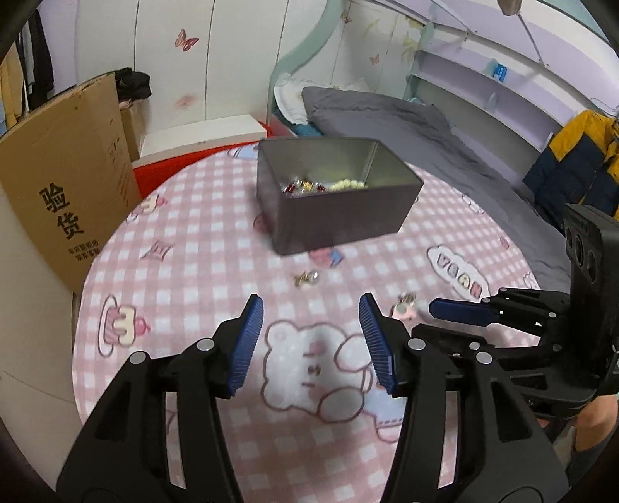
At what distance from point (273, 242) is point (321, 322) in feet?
0.269

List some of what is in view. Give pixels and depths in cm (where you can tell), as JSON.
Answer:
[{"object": "round pink checked table", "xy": [193, 271], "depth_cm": 18.1}, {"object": "small gold-and-silver trinket", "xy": [307, 278], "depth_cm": 19.7}, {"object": "cardboard box", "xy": [65, 178]}, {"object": "grey metal tin", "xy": [341, 209], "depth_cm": 18.8}]

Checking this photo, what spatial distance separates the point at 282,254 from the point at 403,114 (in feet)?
4.519

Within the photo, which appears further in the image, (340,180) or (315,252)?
(340,180)

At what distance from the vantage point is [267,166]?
7.33 inches

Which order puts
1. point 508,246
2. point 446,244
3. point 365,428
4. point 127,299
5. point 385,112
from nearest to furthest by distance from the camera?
point 365,428
point 127,299
point 446,244
point 508,246
point 385,112

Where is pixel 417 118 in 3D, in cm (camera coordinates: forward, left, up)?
(123.5, -64.9, 74.0)

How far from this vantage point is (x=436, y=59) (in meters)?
1.249

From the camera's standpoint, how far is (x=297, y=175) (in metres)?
0.263

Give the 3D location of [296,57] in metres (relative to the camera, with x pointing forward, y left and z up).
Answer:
(1.078, 0.083, 1.034)

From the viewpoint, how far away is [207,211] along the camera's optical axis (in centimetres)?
22.8

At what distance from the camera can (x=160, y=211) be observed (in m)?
0.217

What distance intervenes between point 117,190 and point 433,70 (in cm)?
205.7

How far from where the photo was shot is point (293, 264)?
0.204m

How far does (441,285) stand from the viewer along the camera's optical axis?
0.694 ft

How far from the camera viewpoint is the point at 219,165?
0.287 meters

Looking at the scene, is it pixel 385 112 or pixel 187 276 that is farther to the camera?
pixel 385 112

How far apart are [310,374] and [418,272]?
14.4 cm
